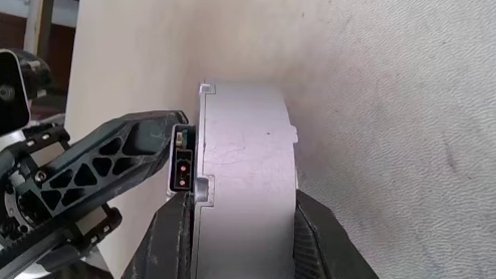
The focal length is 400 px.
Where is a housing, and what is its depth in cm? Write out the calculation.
Location: (242, 208)
Endpoints: (195, 216), (293, 220)
Size in pixels = √((293 - 195)² + (220 - 216)²) = 98 px
Real size ≈ 2.2 cm
Distance from the camera = focal length × real size / size in pixels = 400 × 2.2 / 98 = 9.0 cm
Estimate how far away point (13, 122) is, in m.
0.183
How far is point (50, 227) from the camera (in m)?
0.151
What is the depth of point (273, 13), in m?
0.187
